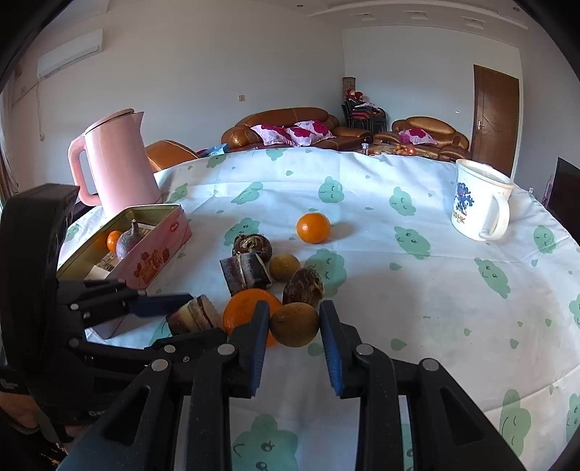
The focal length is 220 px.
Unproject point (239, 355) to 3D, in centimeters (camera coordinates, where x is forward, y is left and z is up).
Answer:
(7.9, 2.1, -4.2)

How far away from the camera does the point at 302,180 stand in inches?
15.26

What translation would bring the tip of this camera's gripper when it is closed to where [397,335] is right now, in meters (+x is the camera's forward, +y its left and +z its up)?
(0.023, -0.081, -0.031)

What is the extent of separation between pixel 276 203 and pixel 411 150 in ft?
6.54

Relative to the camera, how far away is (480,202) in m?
0.21

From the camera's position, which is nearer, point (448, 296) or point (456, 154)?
point (448, 296)

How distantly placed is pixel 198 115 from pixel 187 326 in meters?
2.79

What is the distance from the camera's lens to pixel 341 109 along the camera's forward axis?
3.75 m

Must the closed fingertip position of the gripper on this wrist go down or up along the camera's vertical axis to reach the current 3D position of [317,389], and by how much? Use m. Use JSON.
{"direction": "down", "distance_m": 0.057}

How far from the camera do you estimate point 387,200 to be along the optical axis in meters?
0.34

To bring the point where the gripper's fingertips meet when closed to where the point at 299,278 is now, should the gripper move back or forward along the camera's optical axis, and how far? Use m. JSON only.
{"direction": "forward", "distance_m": 0.038}

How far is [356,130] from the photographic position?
308.7cm

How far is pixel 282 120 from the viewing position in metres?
2.65

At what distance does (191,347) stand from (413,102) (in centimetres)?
447.7

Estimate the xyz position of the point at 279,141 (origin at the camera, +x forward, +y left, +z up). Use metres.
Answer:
(2.266, 0.149, 1.207)

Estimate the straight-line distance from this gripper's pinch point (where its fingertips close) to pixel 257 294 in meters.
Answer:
0.04

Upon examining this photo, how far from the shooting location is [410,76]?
2639 mm

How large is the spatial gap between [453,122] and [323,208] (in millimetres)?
4114

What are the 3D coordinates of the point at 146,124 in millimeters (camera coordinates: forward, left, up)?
(1741, 1581, 1362)

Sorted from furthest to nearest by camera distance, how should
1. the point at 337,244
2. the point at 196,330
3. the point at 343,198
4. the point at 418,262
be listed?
the point at 343,198 > the point at 337,244 > the point at 418,262 > the point at 196,330

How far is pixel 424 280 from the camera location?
194 millimetres

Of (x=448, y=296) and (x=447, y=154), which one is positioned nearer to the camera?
(x=448, y=296)

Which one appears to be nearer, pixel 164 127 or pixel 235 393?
pixel 235 393

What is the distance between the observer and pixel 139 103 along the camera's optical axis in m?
1.56

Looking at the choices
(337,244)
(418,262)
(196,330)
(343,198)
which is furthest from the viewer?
(343,198)

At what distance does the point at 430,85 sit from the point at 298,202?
4.24m

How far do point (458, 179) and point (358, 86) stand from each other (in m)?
4.63
